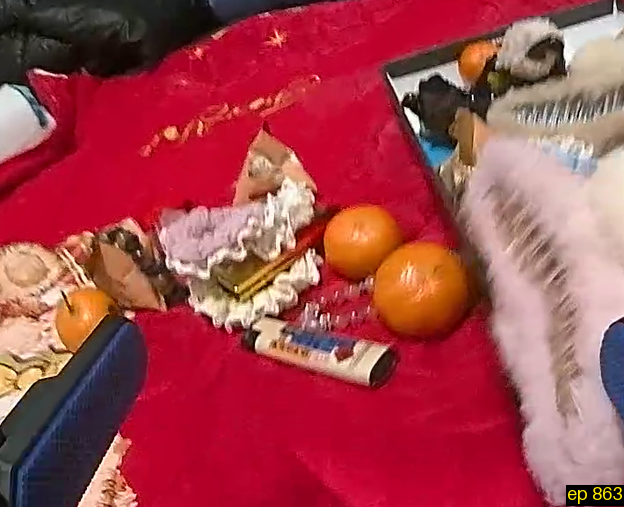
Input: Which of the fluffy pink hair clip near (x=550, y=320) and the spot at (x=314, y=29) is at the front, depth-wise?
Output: The fluffy pink hair clip near (x=550, y=320)
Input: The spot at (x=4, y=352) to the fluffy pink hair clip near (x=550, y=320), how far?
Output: 318 mm
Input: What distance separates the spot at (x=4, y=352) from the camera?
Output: 307 mm
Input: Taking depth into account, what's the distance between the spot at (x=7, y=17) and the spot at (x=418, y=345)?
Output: 818 mm
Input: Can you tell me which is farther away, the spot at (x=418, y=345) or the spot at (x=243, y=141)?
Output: The spot at (x=243, y=141)
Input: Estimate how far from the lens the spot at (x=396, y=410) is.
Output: 197 mm
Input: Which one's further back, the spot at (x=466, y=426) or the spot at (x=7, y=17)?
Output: The spot at (x=7, y=17)
